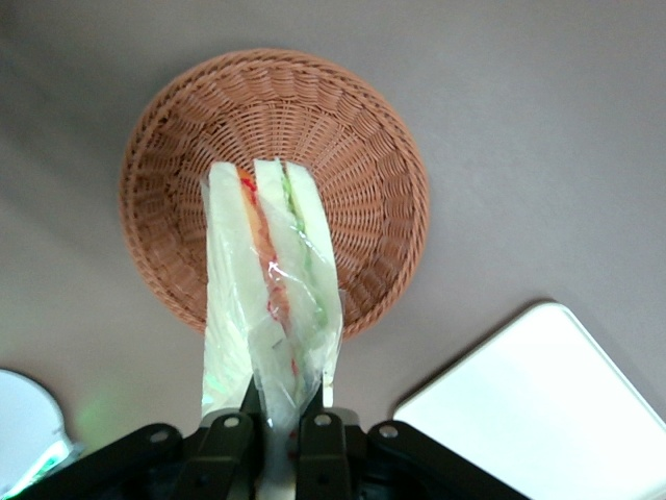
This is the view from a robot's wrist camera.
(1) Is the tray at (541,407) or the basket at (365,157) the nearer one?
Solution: basket
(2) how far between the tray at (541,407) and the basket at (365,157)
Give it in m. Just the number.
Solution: 0.400
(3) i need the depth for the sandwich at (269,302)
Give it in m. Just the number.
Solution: 0.147
